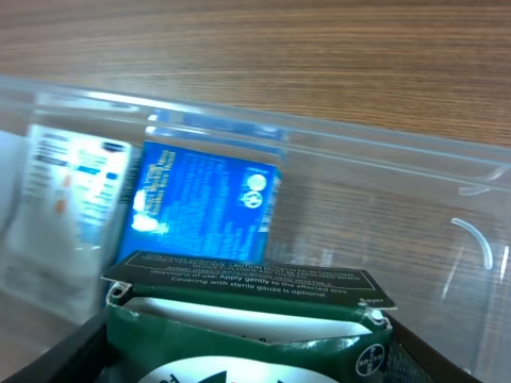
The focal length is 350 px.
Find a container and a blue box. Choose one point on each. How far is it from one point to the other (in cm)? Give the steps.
Container: at (459, 217), depth ≈ 19.4 cm
Blue box: at (201, 211), depth ≈ 19.0 cm
Offset in the image plane ≈ 14.5 cm
Depth offset = 19.4 - 19.0 = 0.4 cm
Total distance = √(offset in the image plane² + depth offset²) = √(14.5² + 0.4²) = 14.5 cm
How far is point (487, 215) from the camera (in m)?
0.190
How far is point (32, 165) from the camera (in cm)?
21.6
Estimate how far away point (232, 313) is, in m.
0.071
